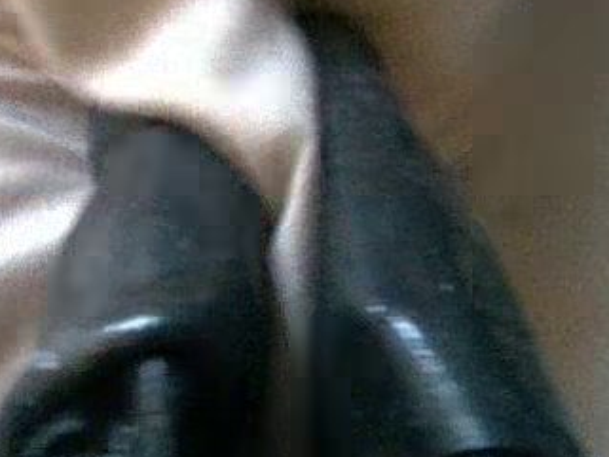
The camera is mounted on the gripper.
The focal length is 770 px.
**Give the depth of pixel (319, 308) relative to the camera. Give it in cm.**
5.8 cm.

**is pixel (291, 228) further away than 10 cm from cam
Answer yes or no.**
No.

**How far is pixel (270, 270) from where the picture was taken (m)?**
0.059 m.

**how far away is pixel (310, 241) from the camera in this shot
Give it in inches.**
2.3 in.

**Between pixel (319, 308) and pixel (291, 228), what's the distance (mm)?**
6 mm.

